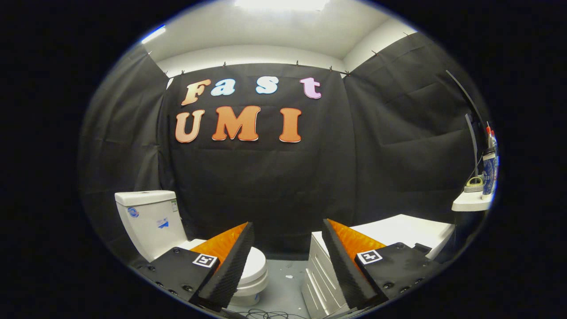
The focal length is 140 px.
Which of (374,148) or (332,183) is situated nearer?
(374,148)

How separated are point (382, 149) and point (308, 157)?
651 millimetres

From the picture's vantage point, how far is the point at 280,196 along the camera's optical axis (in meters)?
1.218

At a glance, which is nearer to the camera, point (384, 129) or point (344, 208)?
point (384, 129)

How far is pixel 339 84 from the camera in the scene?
1.291m

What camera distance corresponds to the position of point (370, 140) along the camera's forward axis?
109.2cm

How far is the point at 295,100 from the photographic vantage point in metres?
1.247

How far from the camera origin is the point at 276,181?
47.80 inches

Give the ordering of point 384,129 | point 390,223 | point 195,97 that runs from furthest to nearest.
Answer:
point 195,97
point 384,129
point 390,223

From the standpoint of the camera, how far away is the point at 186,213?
115.9 cm

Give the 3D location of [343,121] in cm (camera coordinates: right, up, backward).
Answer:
(54.7, 45.2, -125.9)

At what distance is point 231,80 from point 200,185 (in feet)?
4.144

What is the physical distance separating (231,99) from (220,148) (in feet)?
1.845

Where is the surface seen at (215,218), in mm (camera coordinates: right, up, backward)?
(-708, -645, -1176)

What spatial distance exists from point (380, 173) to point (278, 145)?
3.019ft

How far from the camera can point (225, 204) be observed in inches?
46.58

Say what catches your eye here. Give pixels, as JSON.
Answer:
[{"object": "white drawer cabinet", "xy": [321, 274]}, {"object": "small white shelf", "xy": [471, 201]}]

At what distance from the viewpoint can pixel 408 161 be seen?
2.459 feet
